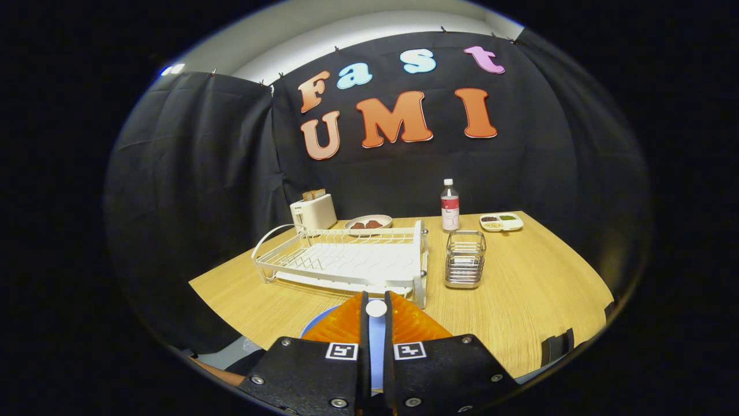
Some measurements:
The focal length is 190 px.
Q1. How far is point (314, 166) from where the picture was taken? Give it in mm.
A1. The camera is separated from point (314, 166) by 1013mm.

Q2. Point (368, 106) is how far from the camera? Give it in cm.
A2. Along the camera's viewing axis, point (368, 106) is 78.6cm out.

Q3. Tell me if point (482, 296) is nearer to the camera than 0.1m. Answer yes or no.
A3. No

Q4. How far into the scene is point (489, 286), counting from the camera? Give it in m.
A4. Point (489, 286) sits 0.276m from the camera.

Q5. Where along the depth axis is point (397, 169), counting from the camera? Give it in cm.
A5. From the viewpoint of this photo, point (397, 169) is 84.5cm away.

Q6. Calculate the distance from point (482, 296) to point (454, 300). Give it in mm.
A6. The distance from point (482, 296) to point (454, 300) is 52mm.

